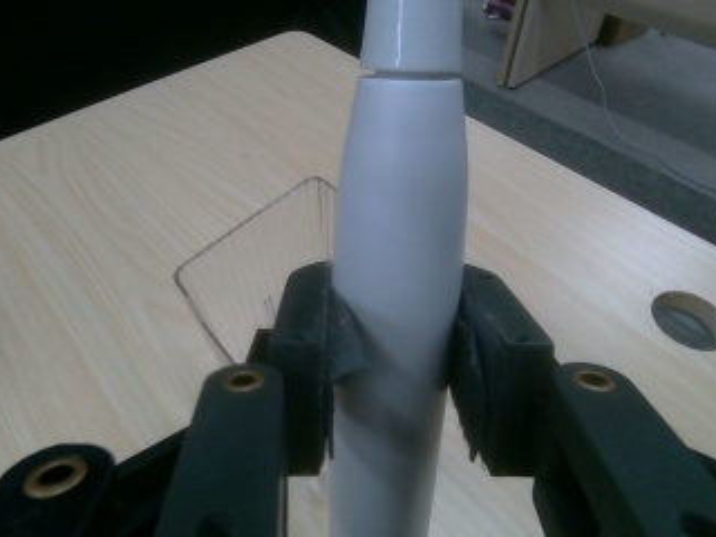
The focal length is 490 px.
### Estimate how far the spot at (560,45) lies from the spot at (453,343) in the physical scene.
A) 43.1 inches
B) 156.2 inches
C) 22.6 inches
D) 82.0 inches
D

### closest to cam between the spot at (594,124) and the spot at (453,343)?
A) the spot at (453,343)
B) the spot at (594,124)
A

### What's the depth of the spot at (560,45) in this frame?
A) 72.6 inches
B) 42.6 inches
A

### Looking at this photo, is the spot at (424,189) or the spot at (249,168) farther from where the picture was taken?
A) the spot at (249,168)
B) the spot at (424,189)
A

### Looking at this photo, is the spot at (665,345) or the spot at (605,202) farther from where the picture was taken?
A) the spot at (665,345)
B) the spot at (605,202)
B

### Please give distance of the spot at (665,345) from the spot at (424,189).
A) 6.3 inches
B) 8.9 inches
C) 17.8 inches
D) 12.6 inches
D

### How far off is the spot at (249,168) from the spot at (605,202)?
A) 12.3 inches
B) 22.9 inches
A

